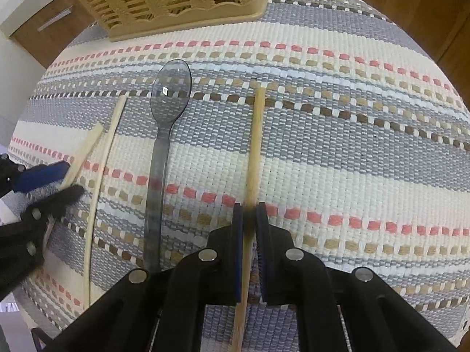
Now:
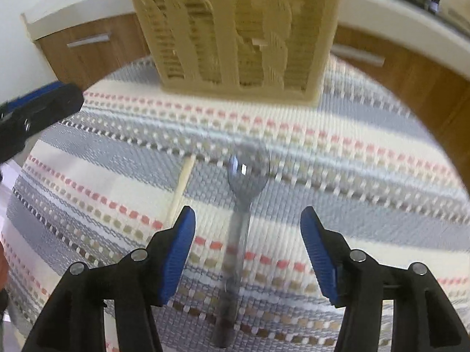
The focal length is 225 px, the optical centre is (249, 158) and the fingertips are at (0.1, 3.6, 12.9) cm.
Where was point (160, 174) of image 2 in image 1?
[100, 118]
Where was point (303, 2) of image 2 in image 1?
out of view
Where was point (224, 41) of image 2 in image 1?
out of view
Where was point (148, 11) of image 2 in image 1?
out of view
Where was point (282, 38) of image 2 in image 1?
out of view
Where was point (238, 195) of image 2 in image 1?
[158, 123]
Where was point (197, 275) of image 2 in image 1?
[126, 215]
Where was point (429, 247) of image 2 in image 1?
[420, 180]
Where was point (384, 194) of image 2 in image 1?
[349, 107]
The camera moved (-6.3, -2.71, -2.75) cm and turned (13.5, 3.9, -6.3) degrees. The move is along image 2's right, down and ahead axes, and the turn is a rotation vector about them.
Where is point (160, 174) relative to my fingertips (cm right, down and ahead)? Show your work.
Match in image 1: (100, 118)
Lens distortion: too large to triangulate
Depth ~ 19.2 cm
Right of the camera ~ -8.1 cm
Down from the camera ~ 1.4 cm
Offset = (right, down, depth) - fingertips = (-8.1, 1.4, 19.2) - (0.1, 3.6, 12.9) = (-8.2, -2.2, 6.3) cm
If I closed now, would that point be between the fingertips? no
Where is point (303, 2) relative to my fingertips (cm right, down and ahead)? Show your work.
Match in image 1: out of view, so can't triangulate
Depth ~ 13.2 cm
Right of the camera ~ 4.0 cm
Down from the camera ~ -11.5 cm
Offset = (right, down, depth) - fingertips = (4.0, -11.5, 13.2) - (0.1, 3.6, 12.9) = (3.9, -15.1, 0.3) cm
If I closed now, would that point be between the fingertips? no
